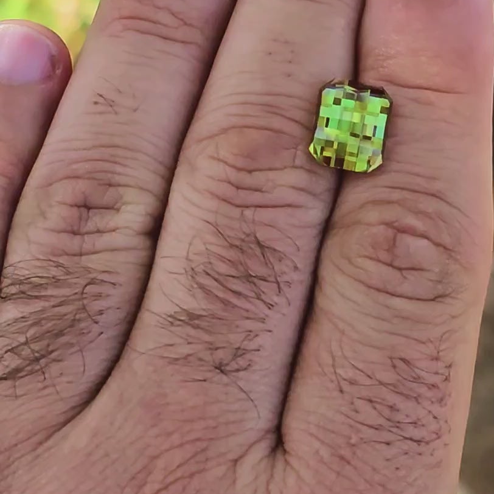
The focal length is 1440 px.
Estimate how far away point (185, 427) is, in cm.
18.1
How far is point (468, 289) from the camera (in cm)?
18.8
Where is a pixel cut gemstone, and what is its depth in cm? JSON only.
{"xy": [351, 126], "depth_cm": 18.7}
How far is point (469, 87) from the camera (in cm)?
18.9
